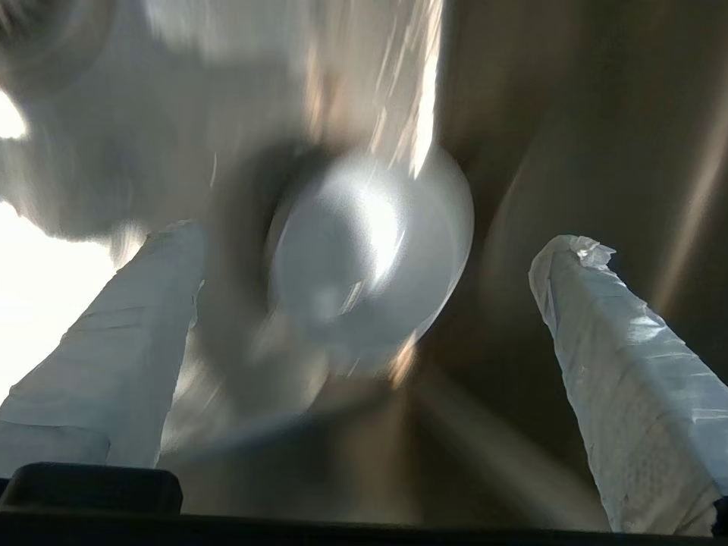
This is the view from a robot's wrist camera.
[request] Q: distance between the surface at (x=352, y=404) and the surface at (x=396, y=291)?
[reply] 9.6 centimetres
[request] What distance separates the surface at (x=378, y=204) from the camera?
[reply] 30.2 centimetres
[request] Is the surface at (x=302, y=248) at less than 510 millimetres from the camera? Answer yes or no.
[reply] yes
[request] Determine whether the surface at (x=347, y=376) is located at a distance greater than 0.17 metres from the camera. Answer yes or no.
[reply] yes
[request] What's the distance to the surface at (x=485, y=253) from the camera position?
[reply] 32.2 centimetres
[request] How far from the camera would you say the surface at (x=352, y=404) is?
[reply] 35.0 centimetres
